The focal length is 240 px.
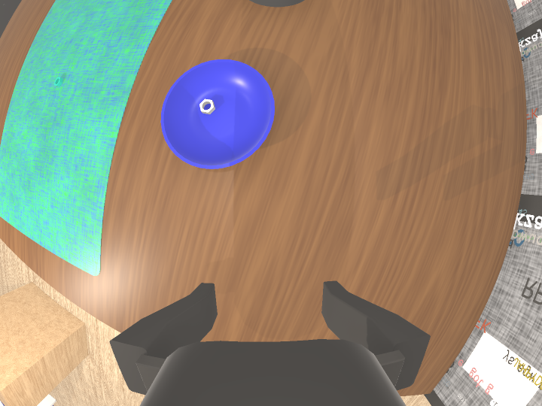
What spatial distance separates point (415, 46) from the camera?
206 millimetres

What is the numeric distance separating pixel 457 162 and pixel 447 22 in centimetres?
21.5

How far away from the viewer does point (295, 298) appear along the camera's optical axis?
0.23 meters

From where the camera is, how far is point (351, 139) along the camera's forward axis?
0.22 metres

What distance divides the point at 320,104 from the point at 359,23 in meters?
0.12

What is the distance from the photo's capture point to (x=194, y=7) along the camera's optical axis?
0.668 feet

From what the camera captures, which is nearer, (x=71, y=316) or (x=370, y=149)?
(x=370, y=149)

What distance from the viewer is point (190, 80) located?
0.20 m

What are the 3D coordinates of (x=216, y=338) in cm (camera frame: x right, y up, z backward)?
(-6.2, -15.4, -23.3)

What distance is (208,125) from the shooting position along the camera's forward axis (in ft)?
0.69

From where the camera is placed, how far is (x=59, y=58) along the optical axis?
0.20 metres

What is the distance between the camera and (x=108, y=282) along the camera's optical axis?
229 millimetres

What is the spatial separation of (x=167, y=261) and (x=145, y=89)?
0.19 meters

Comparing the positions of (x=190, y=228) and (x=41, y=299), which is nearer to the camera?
(x=190, y=228)

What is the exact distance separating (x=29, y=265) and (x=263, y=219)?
15.52 inches

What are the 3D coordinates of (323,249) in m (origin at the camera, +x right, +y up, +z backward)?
(0.051, -0.046, -0.224)

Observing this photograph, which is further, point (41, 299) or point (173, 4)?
point (41, 299)
